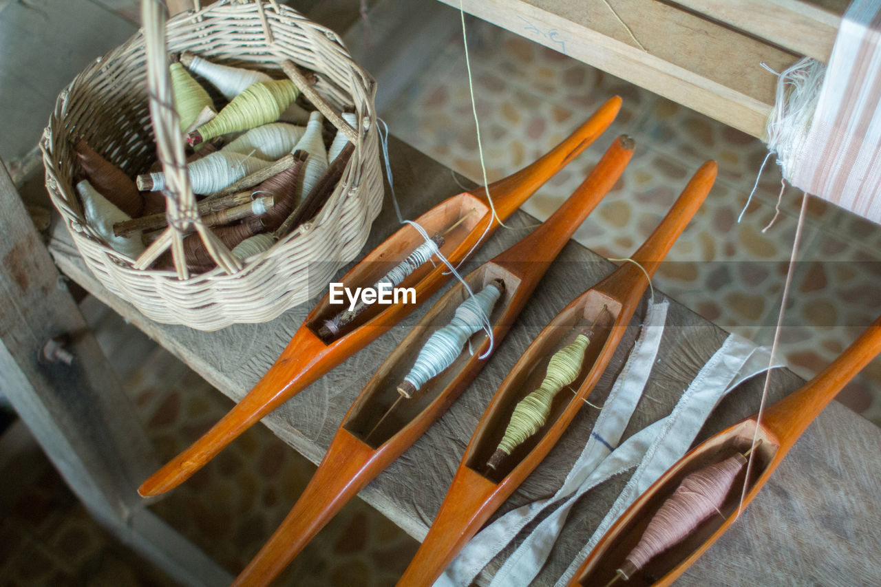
Query: What's the depth to the orange varnished shuttle located at <380, 318>, in cm? Number only.
Result: 57.2
Query: I want to know how far the surface at <756, 106> is from the orange varnished shuttle located at <380, 318>. Answer in cm. Number only.
Result: 24.3
Query: depth from camera for the thread spool located at <544, 395>
Answer in cm. Number only.
Result: 54.5
Query: Can you measure the white fabric strip located at <683, 426> to the thread spool located at <544, 395>, in cm? Number only.
Result: 8.9
Query: The white fabric strip located at <683, 426>: less than 37 cm from camera?
Result: no
